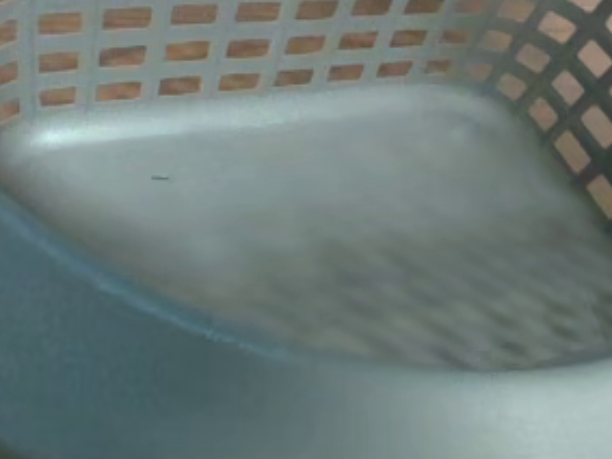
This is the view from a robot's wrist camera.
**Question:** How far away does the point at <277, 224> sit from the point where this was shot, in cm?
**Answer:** Approximately 38.9 cm

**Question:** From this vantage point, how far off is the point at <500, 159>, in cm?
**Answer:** Approximately 48.2 cm

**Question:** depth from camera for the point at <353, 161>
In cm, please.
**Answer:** Approximately 43.7 cm

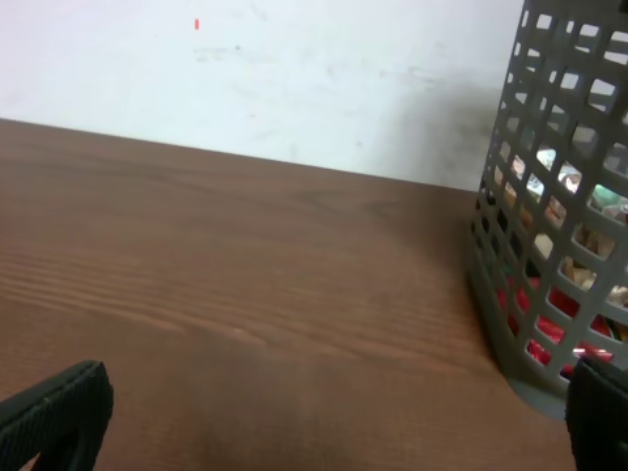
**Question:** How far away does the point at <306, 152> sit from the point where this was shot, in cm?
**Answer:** Approximately 60.6 cm

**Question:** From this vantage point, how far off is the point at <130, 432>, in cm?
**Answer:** Approximately 24.7 cm

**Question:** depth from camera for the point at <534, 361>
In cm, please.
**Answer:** Approximately 28.0 cm

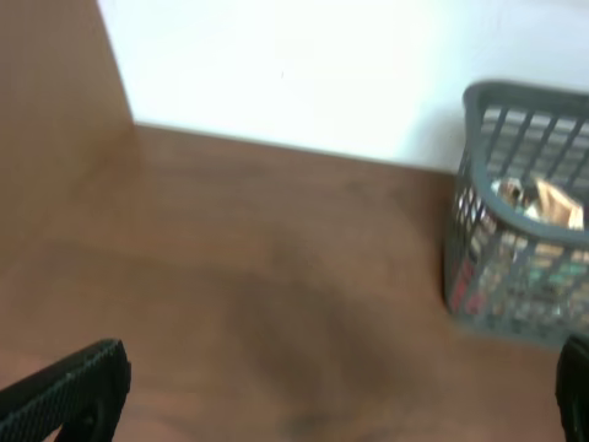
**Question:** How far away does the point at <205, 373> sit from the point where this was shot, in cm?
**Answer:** Approximately 54.6 cm

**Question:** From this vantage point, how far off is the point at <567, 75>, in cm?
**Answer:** Approximately 65.1 cm

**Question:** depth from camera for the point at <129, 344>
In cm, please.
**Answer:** Approximately 57.5 cm

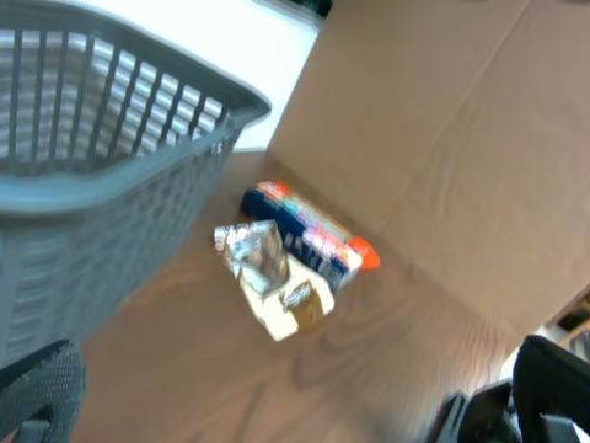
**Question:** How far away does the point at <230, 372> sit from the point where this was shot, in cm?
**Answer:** Approximately 49.3 cm

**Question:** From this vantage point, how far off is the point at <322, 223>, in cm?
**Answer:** Approximately 85.6 cm

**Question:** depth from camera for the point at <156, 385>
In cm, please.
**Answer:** Approximately 43.2 cm

